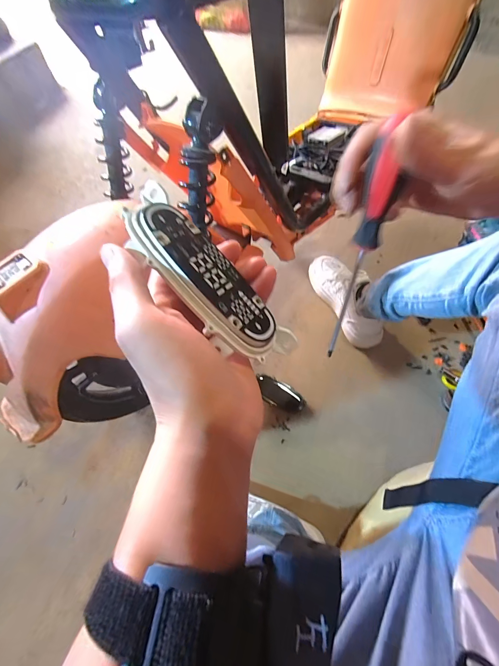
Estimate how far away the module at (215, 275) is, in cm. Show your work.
Endpoints: (142, 188), (288, 352)
Actual size ≈ 15.1 cm
Size in the image = sqrt((288 - 142)^2 + (352 - 188)^2) = 220 px
Focal length ≈ 290 px
Distance = focal length * actual size / size in the image = 290 * 15.1 / 220 = 19.9 cm
